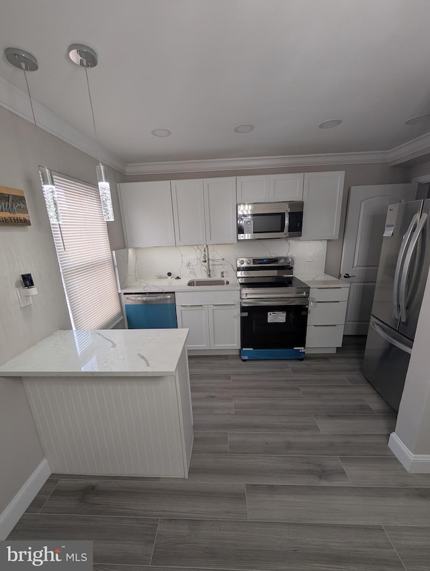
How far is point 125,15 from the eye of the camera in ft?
2.96

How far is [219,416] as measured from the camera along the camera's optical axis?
77.0 inches

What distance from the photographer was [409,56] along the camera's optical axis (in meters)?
1.17

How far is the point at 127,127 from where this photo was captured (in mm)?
1872

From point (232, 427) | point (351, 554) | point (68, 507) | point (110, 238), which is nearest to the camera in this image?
point (351, 554)

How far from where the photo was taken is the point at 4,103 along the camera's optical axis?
50.3 inches

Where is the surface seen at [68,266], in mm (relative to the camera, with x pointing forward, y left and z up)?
(1818, 1219, 159)

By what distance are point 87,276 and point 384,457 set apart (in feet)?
9.26

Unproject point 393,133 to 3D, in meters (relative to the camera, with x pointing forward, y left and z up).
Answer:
(2.15, -1.75, 1.50)

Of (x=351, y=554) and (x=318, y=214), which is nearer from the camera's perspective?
(x=351, y=554)

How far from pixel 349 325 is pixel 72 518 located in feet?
11.4

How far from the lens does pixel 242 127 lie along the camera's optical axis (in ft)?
6.38

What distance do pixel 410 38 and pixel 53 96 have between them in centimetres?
203

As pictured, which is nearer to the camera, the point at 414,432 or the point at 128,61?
the point at 128,61

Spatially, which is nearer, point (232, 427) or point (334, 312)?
point (232, 427)

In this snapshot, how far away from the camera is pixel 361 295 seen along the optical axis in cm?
309

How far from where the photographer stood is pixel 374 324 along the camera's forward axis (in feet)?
7.06

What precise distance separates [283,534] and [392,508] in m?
0.67

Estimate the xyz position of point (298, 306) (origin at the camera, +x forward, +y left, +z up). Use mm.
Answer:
(2562, -979, -248)

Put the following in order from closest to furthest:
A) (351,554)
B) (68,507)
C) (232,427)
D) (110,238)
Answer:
(351,554) → (68,507) → (232,427) → (110,238)

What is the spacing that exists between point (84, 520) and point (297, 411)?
1.68m

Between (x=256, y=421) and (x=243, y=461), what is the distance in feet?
1.23

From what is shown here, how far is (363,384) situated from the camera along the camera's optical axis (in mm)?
2283
